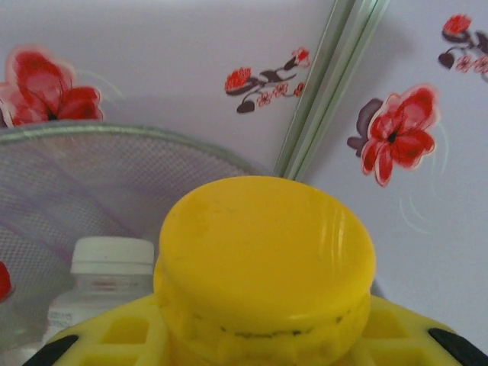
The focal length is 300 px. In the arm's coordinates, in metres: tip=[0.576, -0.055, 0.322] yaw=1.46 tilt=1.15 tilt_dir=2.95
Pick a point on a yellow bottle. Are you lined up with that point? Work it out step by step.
Yellow bottle: pixel (264, 271)
Where the gripper would land, going straight down: (251, 299)
Offset right in the picture ≈ -0.004 m
Offset up in the picture ≈ -0.009 m (measured in the arm's xy plane; from this camera angle, the point appears above the landing spot)
Picture right, in the arm's axes = (cos(yaw), sin(yaw)) = (cos(1.46), sin(1.46)) = (0.111, 0.994)
Picture up, in the arm's axes = (-sin(yaw), cos(yaw)) = (-0.994, 0.111)
Move = offset right × picture right + offset up × picture up = -0.004 × (0.111, 0.994) + (-0.009) × (-0.994, 0.111) = (0.009, -0.005) m
Target = tip + move = (0.576, -0.055) + (0.009, -0.005) = (0.585, -0.060) m
Distance to move = √(0.009² + (-0.005)²) = 0.010 m
Lined up (within 0.02 m)? 0.010 < 0.02, so yes
